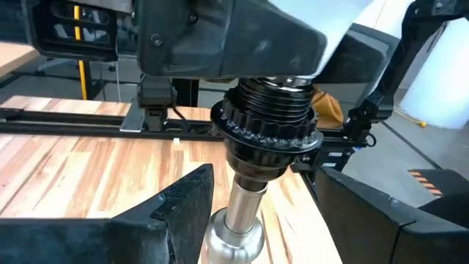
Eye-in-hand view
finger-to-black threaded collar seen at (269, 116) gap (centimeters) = 2.8
